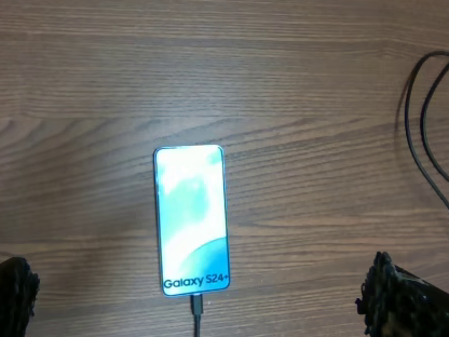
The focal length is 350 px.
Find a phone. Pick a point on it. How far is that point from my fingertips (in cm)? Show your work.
Where the fingertips would meet: at (201, 278), depth: about 9.5 cm
Phone: at (188, 165), depth: about 37.9 cm
Forward = object depth - fingertip depth = 37.9 - 9.5 = 28.4 cm
Right of the fingertips: about -1.7 cm
Down from the fingertips: about -2.1 cm
Total distance = sqrt(forward^2 + right^2 + down^2) = sqrt(28.4^2 + (-1.7)^2 + (-2.1)^2) = 28.5 cm
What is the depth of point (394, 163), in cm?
44.9
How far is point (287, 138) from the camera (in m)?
0.416
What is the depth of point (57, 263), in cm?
35.3
